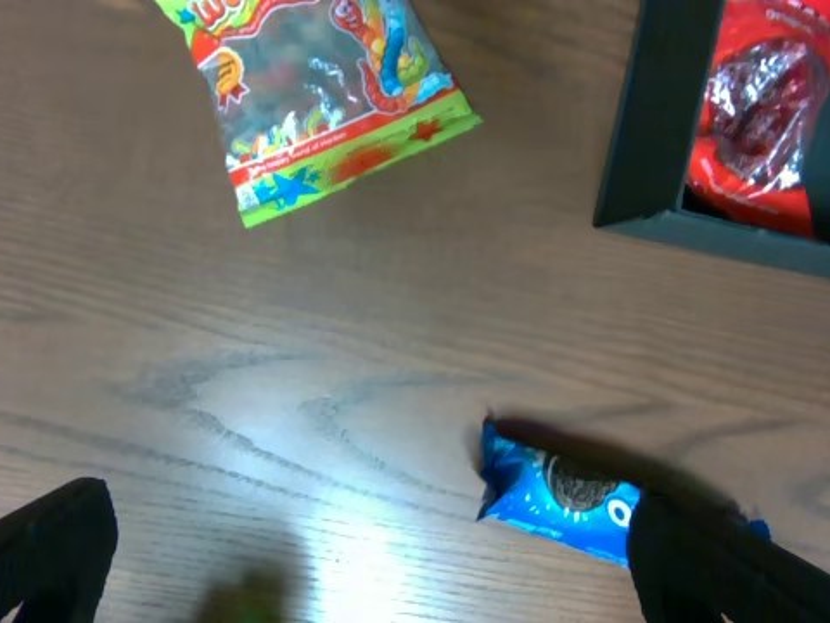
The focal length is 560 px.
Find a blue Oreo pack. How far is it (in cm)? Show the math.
Location: (549, 499)
Edges: (542, 535), (567, 460)
Span in pixels = sqrt((567 - 542)**2 + (535 - 460)**2) = 79 px
Actual span ~ 4.3 cm
Distance from the camera = focal length * actual span / span in pixels = 560 * 4.3 / 79 = 30.5 cm
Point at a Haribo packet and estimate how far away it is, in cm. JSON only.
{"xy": [338, 96], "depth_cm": 29.4}
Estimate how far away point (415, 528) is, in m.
0.340
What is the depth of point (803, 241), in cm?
25.2
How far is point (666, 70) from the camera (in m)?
0.283
